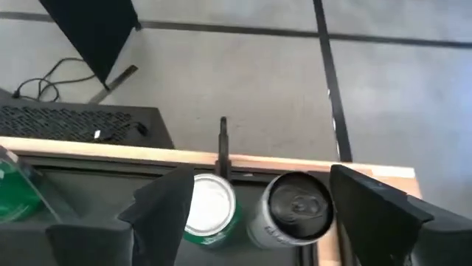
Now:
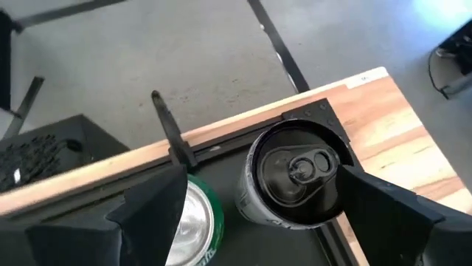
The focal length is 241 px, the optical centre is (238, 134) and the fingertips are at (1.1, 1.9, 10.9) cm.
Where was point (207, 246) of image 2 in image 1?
[221, 230]
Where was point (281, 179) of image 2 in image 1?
[284, 206]
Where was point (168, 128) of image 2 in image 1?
[223, 146]
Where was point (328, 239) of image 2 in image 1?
out of view
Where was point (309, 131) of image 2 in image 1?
[314, 185]
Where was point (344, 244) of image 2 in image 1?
out of view
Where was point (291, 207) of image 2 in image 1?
[287, 224]
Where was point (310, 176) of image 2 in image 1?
[301, 211]
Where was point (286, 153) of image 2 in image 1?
[293, 191]
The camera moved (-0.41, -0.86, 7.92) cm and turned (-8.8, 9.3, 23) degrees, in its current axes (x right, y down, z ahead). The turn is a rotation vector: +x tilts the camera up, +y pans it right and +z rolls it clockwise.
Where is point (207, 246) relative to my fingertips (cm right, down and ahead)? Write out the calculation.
Same point in image 1: (221, 230)
Lens distortion: small
With the camera's turn undone = (221, 230) rotated by (8.8, -9.3, -23) degrees = (214, 198)
Disparity in y = 198 - 246 = -48 px
Pixels from centre = 198 - 134 = 64 px
Depth = (focal length * move down - pixels from centre * move ahead) / disparity = (241 * (-0.86) - 64 * 7.92) / (-48) = (-207.26 - 506.88) / (-48) = -714.14 / (-48) = 14.9 cm
Right of the camera = (x - centre x) * depth / focal length = (207 - 238) * 14.9 / 241 = -1.9 cm
Down from the camera = (y - centre y) * depth / focal length = (246 - 134) * 14.9 / 241 = 6.9 cm
From the fingertips = (right, down, depth) - fingertips = (-1.9, 6.9, 14.9) - (1.1, 1.9, 10.9) = (-3.0, 5.0, 4.0) cm
Between the fingers? no
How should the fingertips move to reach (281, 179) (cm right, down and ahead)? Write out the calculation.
Same point in image 1: (284, 206)
Lens distortion: small
With the camera's turn undone = (284, 206) rotated by (8.8, -9.3, -23) degrees = (261, 152)
Disparity in y = 152 - 179 = -27 px
Pixels from centre = 152 - 134 = 18 px
Depth = (focal length * move down - pixels from centre * move ahead) / disparity = (241 * (-0.86) - 18 * 7.92) / (-27) = (-207.26 - 142.56) / (-27) = -349.82 / (-27) = 13.0 cm
Right of the camera = (x - centre x) * depth / focal length = (281 - 238) * 13.0 / 241 = 2.3 cm
Down from the camera = (y - centre y) * depth / focal length = (179 - 134) * 13.0 / 241 = 2.4 cm
From the fingertips = (right, down, depth) - fingertips = (2.3, 2.4, 13.0) - (1.1, 1.9, 10.9) = (1.2, 0.5, 2.1) cm
Between the fingers? no
